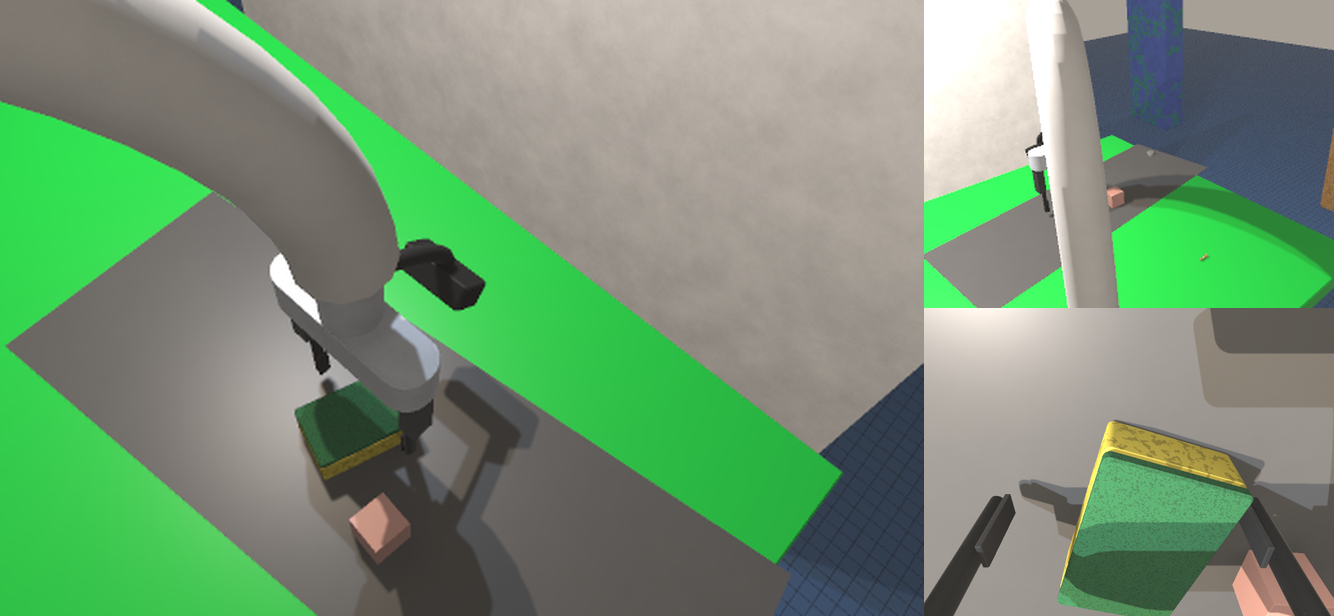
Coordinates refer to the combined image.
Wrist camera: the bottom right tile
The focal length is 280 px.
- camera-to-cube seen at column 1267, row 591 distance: 13.9 centimeters
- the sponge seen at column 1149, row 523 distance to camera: 10.6 centimeters
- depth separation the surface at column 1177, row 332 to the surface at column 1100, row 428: 2.0 centimeters
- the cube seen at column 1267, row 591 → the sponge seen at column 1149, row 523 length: 8.1 centimeters
